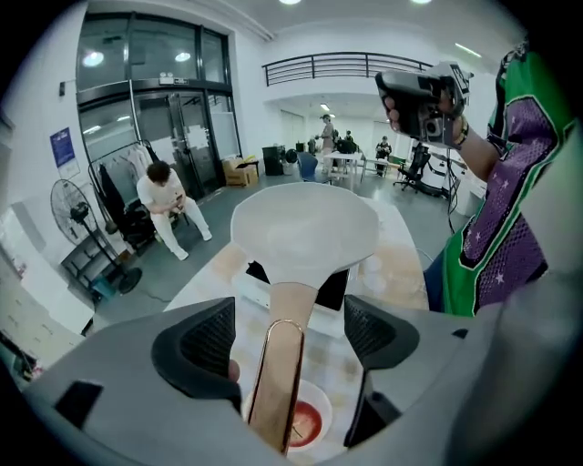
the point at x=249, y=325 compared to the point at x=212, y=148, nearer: The point at x=249, y=325.
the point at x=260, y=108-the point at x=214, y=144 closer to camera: The point at x=214, y=144.
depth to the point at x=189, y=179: 270 centimetres.
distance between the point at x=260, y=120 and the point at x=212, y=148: 214 centimetres.
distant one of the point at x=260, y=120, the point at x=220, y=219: The point at x=260, y=120.
